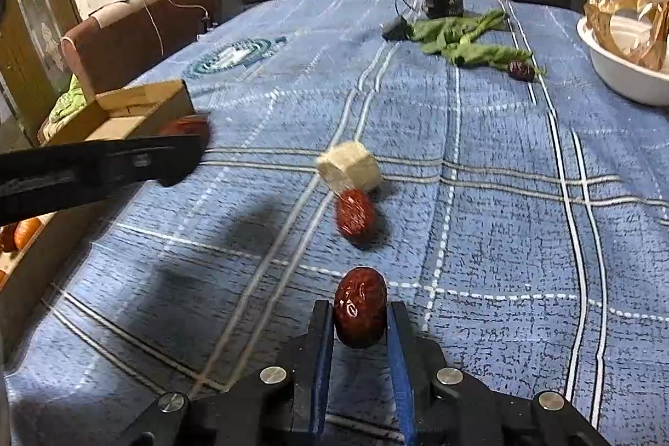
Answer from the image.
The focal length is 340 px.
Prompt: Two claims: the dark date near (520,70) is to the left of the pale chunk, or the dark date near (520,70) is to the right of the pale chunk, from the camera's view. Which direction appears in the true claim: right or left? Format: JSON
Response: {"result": "right"}

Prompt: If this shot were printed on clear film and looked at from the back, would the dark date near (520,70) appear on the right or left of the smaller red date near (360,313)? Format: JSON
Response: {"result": "left"}

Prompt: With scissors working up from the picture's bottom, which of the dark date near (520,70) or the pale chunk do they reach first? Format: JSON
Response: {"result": "the pale chunk"}

